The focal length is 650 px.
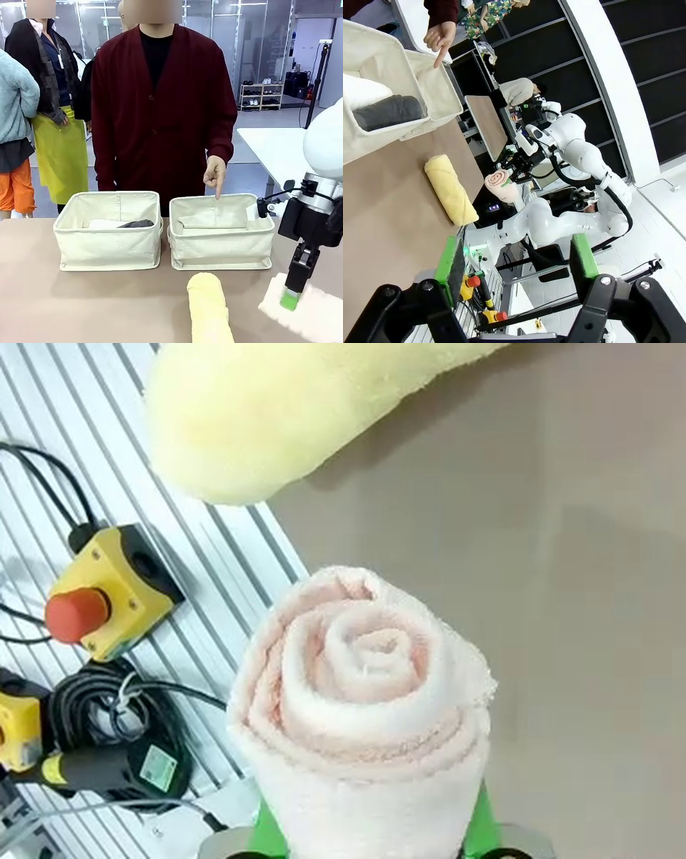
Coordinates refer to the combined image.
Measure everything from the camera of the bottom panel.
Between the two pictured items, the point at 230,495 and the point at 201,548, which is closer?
the point at 230,495

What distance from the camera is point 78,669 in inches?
22.51

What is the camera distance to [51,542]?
1.803ft

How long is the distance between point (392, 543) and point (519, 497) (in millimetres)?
62

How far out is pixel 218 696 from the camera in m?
0.53

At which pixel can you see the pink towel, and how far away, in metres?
(375, 728), 0.099 metres

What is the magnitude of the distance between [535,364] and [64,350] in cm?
42.0

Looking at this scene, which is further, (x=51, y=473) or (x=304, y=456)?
(x=51, y=473)

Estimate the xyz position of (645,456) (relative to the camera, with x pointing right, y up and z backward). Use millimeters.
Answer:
(125, 61, -246)

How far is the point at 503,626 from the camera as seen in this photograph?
0.29 meters

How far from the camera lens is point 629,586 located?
263mm

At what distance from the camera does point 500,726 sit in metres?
0.30

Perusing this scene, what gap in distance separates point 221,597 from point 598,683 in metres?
0.31

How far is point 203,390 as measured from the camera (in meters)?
0.23

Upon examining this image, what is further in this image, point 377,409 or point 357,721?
point 377,409

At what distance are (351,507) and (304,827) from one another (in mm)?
209

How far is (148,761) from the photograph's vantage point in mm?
516

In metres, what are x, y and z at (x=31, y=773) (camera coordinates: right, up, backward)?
(-0.319, -0.171, -0.596)
